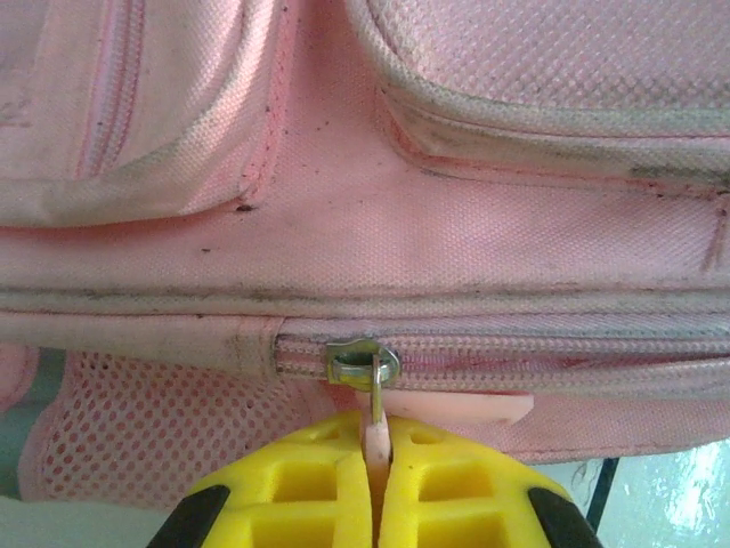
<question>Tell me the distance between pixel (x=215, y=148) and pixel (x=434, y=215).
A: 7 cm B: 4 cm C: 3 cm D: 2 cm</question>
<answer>B</answer>
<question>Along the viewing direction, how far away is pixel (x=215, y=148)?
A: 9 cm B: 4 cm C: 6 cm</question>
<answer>A</answer>
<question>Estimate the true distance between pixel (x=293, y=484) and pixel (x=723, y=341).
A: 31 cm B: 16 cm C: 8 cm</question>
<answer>C</answer>
